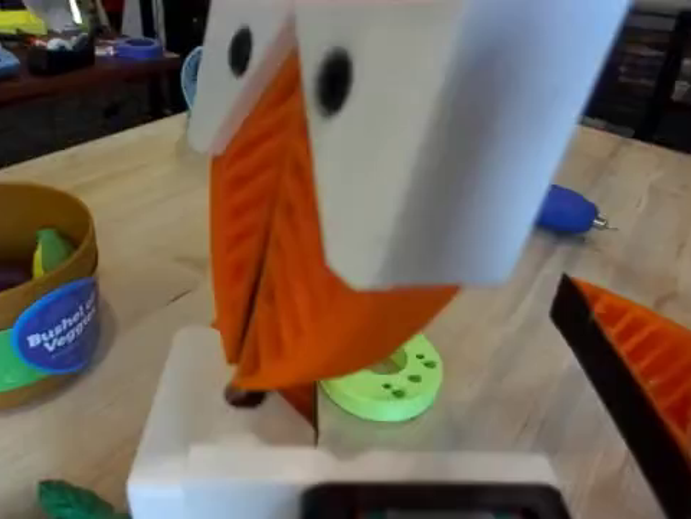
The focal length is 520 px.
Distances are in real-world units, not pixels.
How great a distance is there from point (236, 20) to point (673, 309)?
0.48 meters

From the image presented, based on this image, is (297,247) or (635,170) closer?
(297,247)

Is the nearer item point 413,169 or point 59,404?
point 413,169

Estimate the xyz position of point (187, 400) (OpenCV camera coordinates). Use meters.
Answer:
(-0.037, 0.033, 0.119)

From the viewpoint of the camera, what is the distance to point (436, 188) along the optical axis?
3.39 inches

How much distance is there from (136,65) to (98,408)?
1.39 metres

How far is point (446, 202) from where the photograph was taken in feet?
0.29

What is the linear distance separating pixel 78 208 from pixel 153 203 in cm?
20.8

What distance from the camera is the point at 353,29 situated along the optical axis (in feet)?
0.29

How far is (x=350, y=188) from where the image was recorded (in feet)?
0.30

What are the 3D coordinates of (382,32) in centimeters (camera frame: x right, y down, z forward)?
(0.6, -3.6, 8.5)

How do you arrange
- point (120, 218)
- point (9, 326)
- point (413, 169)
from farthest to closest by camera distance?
point (120, 218)
point (9, 326)
point (413, 169)

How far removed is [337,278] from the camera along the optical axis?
104mm

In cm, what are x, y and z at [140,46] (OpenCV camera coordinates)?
(-59.9, -61.9, 150.2)

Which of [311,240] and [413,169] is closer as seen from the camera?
[413,169]

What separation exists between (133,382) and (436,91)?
1.081ft

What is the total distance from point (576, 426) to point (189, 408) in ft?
1.04

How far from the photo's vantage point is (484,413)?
0.36m

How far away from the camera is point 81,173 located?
1.888 feet

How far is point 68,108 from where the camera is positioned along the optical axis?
2.54 m

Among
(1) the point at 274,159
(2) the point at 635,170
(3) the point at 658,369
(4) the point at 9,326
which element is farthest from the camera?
(2) the point at 635,170

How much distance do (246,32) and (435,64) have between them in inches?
2.71

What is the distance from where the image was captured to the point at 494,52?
0.08m
